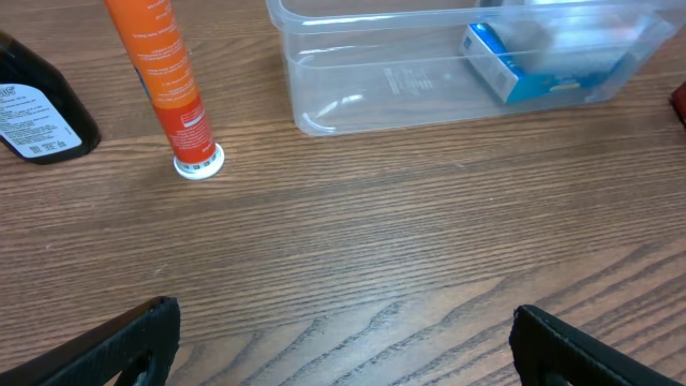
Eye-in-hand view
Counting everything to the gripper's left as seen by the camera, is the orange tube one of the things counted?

yes

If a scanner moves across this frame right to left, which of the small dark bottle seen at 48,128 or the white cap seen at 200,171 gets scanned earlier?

the white cap

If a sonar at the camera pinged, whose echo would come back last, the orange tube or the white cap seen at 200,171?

the white cap

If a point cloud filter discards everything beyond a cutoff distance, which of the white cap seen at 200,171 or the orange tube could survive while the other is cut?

the orange tube

